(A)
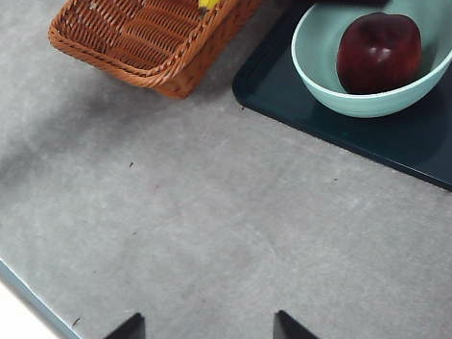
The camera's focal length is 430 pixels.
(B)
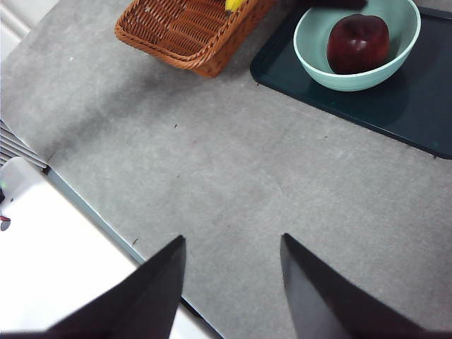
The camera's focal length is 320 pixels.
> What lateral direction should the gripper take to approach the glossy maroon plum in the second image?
Right.
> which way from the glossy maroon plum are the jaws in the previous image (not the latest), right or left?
Left.
